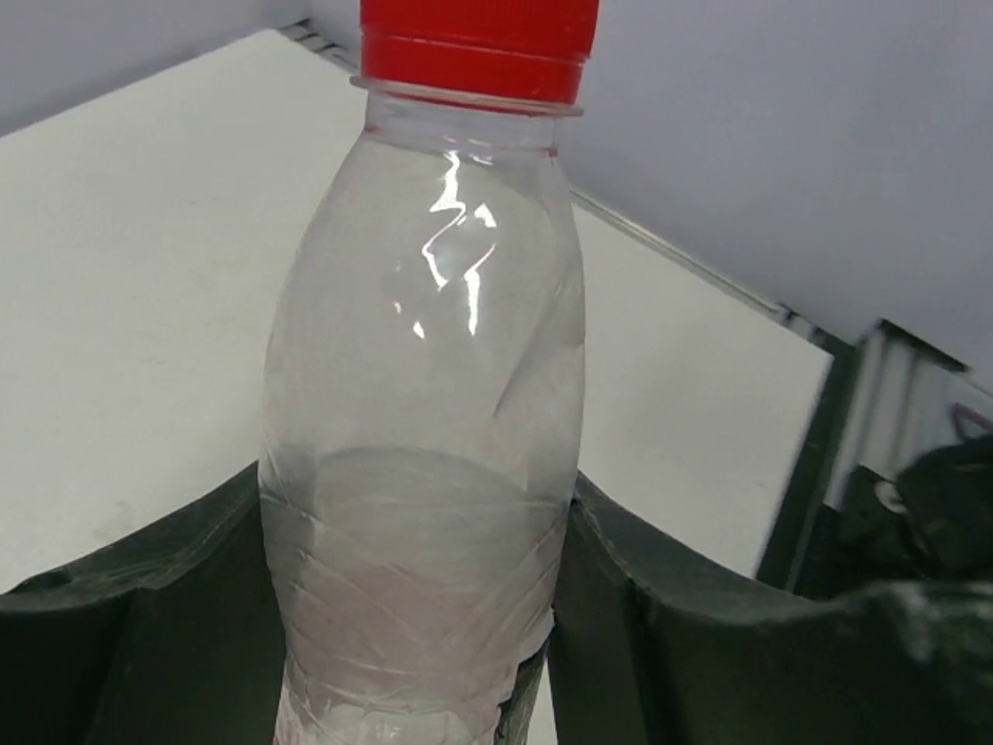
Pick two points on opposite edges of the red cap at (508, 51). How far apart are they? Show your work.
Real span ≈ 2.9 cm
Edges: (363, 51), (588, 51)
Span in pixels = 588 - 363 = 225 px
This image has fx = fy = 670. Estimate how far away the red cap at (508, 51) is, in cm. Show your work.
Depth = focal length × real span / span in pixels = 670 × 2.9 / 225 = 8.6 cm
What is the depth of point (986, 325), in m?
0.613
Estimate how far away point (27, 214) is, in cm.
52.7
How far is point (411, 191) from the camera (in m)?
0.086
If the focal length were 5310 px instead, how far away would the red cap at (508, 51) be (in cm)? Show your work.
Depth = focal length × real span / span in pixels = 5310 × 2.9 / 225 = 68.4 cm
